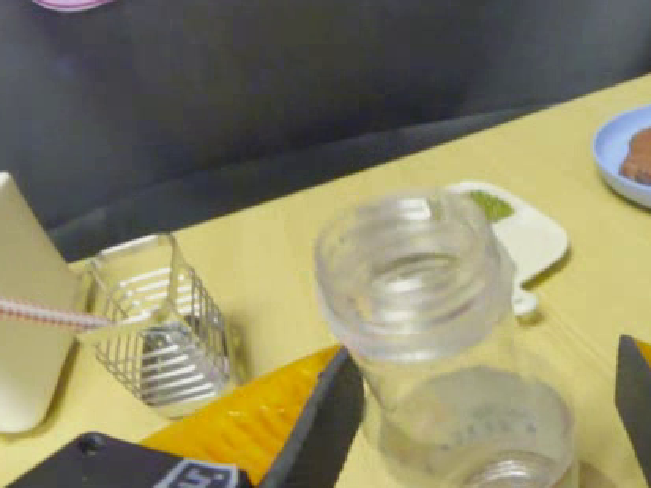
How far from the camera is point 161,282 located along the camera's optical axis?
29.0 cm

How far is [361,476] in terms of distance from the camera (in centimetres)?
23.8

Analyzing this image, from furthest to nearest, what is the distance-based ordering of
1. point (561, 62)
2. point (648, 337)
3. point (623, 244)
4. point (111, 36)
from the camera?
point (561, 62) > point (111, 36) > point (623, 244) > point (648, 337)

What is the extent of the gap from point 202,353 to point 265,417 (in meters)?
0.17

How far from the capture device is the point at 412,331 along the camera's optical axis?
0.340 feet

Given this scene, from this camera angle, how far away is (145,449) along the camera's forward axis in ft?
0.32

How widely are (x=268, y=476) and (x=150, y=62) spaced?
0.56m

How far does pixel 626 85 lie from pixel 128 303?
0.58 metres

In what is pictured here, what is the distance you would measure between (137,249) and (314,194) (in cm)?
21.2

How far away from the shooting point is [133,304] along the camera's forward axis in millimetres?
293

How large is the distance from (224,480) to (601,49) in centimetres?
73.5

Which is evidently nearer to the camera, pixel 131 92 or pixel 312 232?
pixel 312 232

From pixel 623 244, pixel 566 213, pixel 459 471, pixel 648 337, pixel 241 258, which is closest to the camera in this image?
pixel 459 471

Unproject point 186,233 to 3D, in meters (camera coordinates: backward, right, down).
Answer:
(-0.472, -0.130, -0.006)

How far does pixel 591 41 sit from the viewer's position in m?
0.58

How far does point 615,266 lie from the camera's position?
0.30m

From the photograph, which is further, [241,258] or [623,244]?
[241,258]

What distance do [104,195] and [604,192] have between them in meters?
0.57

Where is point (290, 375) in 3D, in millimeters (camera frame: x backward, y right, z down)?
(-142, -12, 42)

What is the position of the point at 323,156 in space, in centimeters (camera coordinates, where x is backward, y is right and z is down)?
(-63.2, -0.4, -12.2)

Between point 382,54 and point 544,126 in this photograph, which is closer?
point 544,126

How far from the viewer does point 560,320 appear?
279mm

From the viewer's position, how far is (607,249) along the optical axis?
31.2cm
